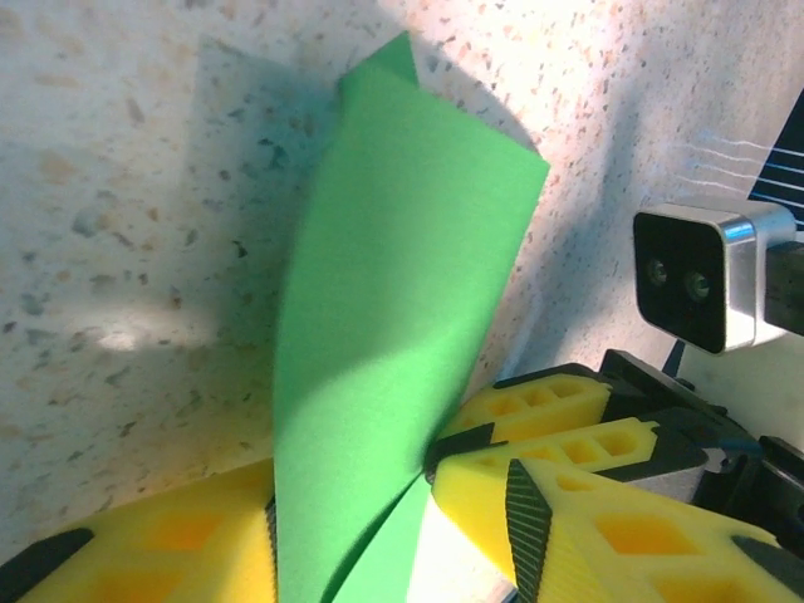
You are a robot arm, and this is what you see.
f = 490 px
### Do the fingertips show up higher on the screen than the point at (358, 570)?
yes

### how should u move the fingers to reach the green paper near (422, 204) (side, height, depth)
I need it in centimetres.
0.2 cm to the right, then 4.5 cm up, then 2.9 cm forward

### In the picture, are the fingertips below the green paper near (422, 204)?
yes

